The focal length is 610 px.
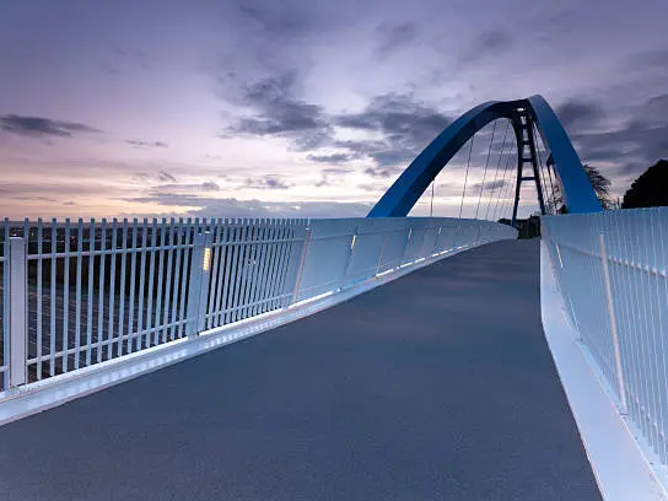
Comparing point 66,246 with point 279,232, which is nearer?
point 66,246

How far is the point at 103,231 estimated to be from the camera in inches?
254

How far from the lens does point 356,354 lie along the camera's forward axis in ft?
23.3

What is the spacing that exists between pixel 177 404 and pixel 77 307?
184cm

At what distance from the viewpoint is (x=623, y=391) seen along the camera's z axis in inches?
193

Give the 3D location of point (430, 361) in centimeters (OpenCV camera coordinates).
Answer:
(107, 123, 677)

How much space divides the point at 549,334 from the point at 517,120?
1959 inches

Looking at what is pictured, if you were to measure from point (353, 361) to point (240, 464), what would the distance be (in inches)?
120

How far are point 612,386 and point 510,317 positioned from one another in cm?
463

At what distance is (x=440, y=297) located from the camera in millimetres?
12688

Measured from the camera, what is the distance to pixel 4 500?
3.31m

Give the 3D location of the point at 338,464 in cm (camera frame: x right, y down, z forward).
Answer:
(3, 133, 379)

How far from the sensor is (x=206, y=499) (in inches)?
130

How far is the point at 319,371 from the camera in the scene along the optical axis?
6219mm

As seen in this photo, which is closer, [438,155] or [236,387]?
[236,387]

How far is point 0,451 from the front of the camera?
399 centimetres

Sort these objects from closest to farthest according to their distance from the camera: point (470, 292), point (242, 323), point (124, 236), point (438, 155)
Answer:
point (124, 236) < point (242, 323) < point (470, 292) < point (438, 155)

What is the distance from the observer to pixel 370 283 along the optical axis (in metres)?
15.3

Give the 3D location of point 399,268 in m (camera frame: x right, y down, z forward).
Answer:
(2.04, 0.55, 18.96)

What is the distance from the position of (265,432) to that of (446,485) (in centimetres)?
141

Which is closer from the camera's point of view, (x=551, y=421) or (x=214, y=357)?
(x=551, y=421)

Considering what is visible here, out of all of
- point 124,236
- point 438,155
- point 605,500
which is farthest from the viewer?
point 438,155

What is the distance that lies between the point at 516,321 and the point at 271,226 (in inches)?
167
